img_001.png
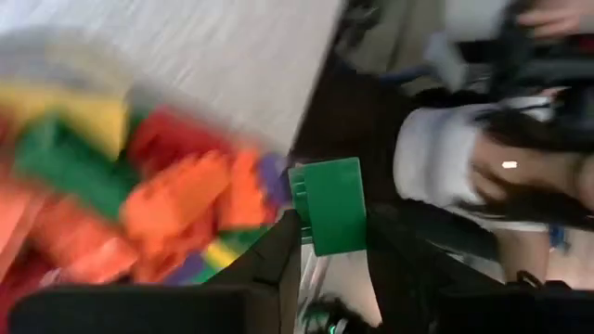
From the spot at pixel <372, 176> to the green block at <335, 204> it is 789 mm.
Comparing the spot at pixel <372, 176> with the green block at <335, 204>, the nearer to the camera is the green block at <335, 204>.
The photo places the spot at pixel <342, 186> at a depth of 101 mm.
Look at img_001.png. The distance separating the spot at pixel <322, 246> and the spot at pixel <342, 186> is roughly 21 mm.
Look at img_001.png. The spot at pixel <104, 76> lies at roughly 218 mm from the camera.
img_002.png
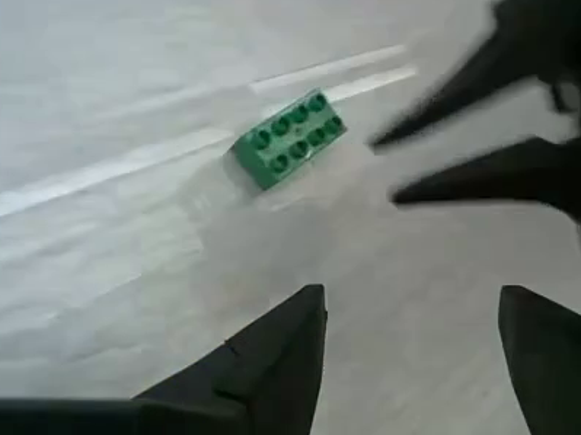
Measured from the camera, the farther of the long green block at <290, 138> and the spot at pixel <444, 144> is the spot at pixel <444, 144>.
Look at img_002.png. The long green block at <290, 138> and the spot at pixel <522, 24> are 144 mm apart.
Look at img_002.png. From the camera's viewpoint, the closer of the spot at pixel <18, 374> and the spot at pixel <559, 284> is the spot at pixel <18, 374>.
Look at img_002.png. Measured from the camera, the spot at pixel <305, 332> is 85 mm away.
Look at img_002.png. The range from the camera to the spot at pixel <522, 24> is 153 mm.
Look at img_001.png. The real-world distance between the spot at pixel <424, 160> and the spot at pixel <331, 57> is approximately 462 mm.
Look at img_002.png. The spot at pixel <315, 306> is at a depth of 93 mm.
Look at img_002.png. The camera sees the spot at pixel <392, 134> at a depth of 181 mm.
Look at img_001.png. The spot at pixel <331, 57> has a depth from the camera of 415 mm.
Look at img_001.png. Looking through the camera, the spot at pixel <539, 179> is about 636 mm away.
